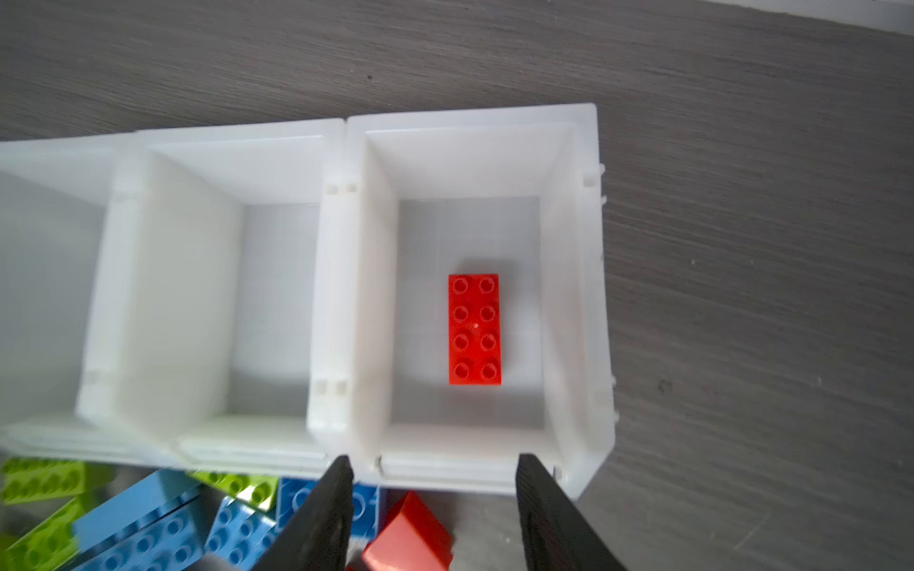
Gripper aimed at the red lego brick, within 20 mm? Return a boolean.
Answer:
false
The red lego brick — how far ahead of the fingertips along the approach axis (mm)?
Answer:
100 mm
